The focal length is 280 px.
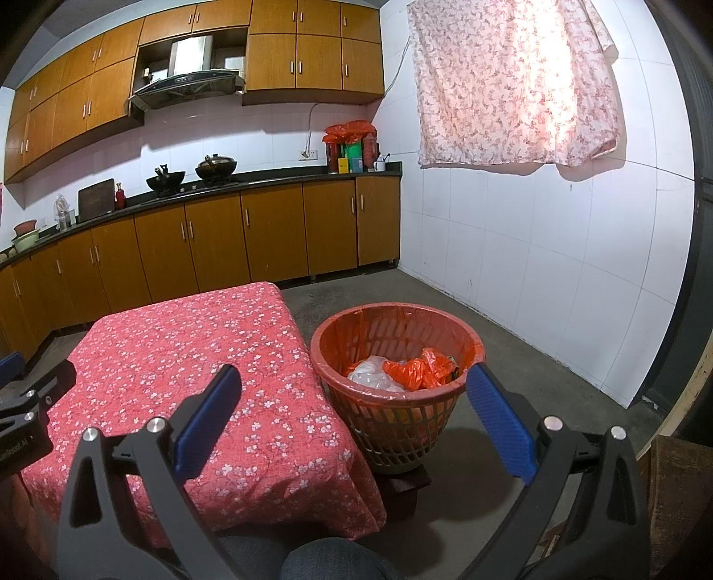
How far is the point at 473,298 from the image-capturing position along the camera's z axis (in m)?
1.51

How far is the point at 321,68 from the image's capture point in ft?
5.14

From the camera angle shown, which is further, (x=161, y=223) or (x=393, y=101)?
(x=393, y=101)

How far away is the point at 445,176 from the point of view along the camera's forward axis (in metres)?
1.51

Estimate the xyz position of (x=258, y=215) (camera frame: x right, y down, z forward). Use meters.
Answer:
(-0.626, -0.485, 1.651)

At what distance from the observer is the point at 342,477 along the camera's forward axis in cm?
24.0

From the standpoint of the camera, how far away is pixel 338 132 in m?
1.99

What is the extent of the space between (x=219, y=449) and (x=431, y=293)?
169.0 centimetres

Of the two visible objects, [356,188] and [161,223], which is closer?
[161,223]

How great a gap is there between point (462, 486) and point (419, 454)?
349 millimetres

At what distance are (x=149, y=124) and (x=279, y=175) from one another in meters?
1.30

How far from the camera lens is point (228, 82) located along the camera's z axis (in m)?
1.42

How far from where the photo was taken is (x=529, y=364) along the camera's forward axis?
1.03 metres

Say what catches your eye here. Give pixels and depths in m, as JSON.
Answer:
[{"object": "orange plastic bag", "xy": [419, 367], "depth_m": 0.446}]

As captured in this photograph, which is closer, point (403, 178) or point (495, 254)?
point (495, 254)

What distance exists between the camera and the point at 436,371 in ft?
1.35

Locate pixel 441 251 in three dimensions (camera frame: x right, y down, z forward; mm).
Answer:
(560, -255, 1700)

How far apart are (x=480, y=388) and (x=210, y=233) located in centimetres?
180.8
